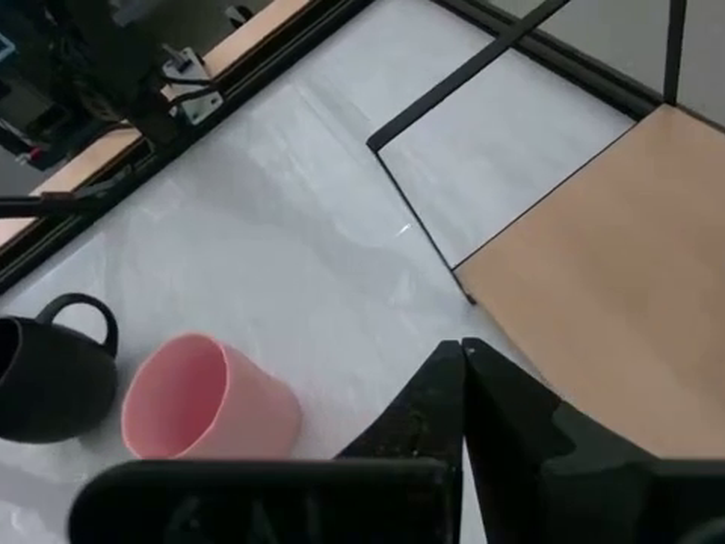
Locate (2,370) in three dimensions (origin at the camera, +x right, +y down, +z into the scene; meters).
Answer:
(-0.320, 0.089, 0.465)

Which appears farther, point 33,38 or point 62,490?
point 33,38

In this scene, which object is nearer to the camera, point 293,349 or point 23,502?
point 293,349

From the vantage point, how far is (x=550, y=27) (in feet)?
1.53

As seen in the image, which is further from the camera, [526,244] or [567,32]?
[567,32]

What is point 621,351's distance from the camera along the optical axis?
0.27 metres

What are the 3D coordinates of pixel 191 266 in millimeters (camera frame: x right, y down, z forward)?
(-183, -6, 547)

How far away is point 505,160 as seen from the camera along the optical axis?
42.7 centimetres

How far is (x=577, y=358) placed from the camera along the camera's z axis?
0.899ft

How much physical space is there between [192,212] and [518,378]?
1.860 ft

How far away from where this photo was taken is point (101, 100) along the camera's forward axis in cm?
58.1

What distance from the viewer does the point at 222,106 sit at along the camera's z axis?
0.65 metres

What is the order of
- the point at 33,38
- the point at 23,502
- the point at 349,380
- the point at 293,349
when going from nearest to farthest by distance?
the point at 349,380 → the point at 293,349 → the point at 23,502 → the point at 33,38

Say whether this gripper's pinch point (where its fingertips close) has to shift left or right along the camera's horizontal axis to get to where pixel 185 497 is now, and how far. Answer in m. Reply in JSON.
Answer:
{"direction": "left", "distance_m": 0.034}

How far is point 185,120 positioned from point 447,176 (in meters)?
0.39

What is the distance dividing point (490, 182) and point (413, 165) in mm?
85

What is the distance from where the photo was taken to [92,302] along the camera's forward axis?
0.48 metres

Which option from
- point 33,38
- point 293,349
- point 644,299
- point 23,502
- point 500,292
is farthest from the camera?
point 33,38

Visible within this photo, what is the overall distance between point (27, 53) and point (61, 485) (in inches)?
98.54

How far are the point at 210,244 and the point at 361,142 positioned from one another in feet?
0.65

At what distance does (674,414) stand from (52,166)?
299.2 cm

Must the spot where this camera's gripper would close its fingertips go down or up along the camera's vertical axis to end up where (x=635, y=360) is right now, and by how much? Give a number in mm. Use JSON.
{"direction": "down", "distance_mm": 30}

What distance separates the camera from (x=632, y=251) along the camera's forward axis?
289mm

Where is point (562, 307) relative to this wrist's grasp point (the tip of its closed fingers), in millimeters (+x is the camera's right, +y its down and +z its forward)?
(103, 3, 185)

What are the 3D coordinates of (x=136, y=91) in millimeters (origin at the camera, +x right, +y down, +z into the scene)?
(-262, -211, 597)

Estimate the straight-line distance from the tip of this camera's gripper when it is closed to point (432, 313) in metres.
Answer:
0.28

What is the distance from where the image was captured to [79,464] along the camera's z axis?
481 millimetres
